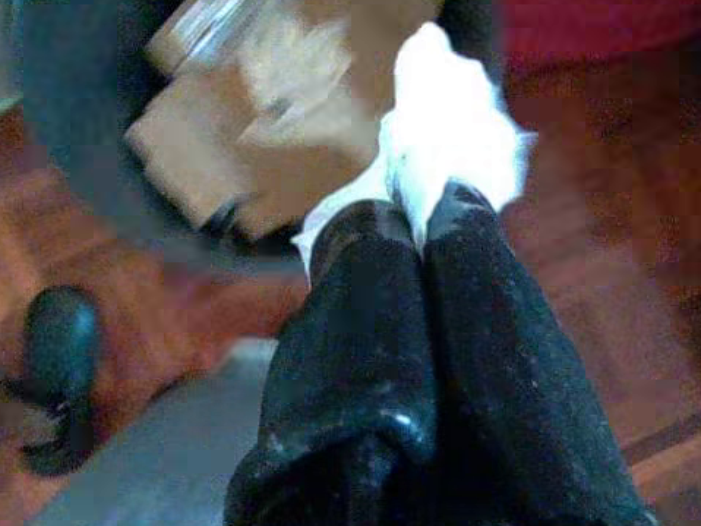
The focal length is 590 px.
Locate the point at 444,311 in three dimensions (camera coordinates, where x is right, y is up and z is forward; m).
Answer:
(0.010, -0.005, 0.061)

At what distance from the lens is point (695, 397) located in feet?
2.125

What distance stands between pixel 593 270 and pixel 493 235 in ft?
2.039

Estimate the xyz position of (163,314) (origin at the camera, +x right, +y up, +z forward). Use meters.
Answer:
(-0.193, -0.053, 0.628)

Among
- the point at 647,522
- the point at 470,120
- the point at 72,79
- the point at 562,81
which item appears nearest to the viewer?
the point at 647,522

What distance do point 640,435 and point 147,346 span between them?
554 millimetres

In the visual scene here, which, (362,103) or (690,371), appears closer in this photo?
(362,103)

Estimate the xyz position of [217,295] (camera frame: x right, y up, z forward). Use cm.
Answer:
(-13.8, -3.3, 62.5)

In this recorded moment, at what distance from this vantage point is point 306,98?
392 mm

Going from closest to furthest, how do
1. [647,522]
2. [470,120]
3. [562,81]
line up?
[647,522]
[470,120]
[562,81]

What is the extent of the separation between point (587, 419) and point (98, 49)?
1.296ft

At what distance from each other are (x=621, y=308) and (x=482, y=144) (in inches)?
24.15

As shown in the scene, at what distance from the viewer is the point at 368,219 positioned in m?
0.074

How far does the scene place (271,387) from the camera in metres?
0.061

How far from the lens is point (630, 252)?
2.084 feet

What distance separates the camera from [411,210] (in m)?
0.079

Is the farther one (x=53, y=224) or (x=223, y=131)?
(x=53, y=224)

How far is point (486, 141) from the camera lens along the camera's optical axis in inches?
4.08

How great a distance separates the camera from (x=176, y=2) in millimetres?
406

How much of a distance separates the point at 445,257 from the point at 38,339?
63.2 centimetres

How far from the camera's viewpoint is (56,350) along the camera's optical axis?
606mm

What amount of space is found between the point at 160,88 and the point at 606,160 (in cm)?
46.2

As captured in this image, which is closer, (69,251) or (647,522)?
(647,522)
